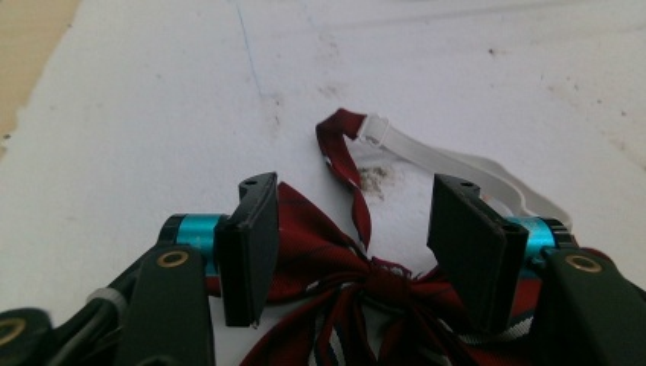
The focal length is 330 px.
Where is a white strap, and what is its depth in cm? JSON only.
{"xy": [471, 168], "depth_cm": 16.0}
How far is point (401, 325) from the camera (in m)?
0.101
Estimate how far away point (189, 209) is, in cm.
15.4
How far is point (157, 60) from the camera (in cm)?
23.0
